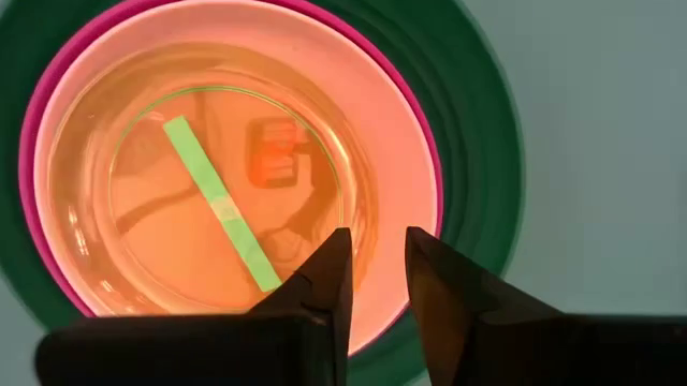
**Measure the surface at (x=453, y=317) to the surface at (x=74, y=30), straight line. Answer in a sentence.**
The distance separating the surface at (x=453, y=317) and the surface at (x=74, y=30) is roughly 7.2 inches.

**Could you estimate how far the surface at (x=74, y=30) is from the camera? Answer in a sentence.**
The camera is separated from the surface at (x=74, y=30) by 5.8 inches.

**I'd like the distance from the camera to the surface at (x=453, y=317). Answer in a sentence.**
The distance from the camera to the surface at (x=453, y=317) is 2.8 inches.

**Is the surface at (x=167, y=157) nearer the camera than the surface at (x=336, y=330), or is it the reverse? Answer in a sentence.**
Looking at the surface at (x=167, y=157) and the surface at (x=336, y=330), the camera sits closer to the surface at (x=336, y=330).

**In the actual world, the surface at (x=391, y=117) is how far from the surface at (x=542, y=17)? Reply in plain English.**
Straight-line distance, the surface at (x=391, y=117) to the surface at (x=542, y=17): 4.0 inches.

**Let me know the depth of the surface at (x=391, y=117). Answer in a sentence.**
The camera is separated from the surface at (x=391, y=117) by 6.3 inches.

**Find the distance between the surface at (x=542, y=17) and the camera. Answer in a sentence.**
The camera sees the surface at (x=542, y=17) at a depth of 7.1 inches.

